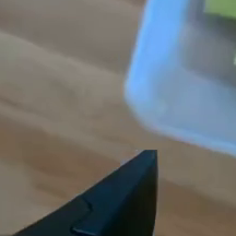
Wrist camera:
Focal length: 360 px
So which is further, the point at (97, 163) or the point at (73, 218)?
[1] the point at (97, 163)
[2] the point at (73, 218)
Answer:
1
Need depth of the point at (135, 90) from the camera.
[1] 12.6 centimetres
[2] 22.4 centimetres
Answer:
2
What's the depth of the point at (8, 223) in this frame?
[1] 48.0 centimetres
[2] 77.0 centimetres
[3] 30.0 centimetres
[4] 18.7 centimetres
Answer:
3
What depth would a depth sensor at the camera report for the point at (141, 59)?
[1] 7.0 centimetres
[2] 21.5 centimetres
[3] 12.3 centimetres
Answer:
2
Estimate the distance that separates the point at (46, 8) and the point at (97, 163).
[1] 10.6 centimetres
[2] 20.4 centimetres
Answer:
1
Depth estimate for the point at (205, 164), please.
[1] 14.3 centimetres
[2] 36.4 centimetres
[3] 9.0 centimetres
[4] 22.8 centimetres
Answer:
4
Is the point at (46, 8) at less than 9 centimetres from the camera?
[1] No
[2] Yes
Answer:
1
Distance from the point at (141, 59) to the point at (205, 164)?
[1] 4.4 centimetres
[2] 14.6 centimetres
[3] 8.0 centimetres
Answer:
3
